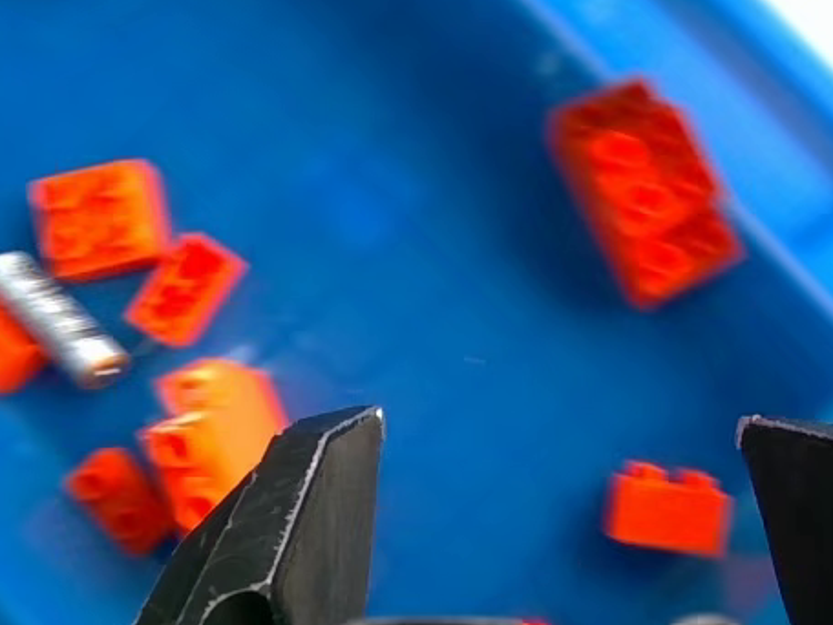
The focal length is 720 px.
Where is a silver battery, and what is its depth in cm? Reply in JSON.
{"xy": [57, 322], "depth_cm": 20.9}
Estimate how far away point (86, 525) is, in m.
0.208
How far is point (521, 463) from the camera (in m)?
0.215
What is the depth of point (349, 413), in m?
0.096
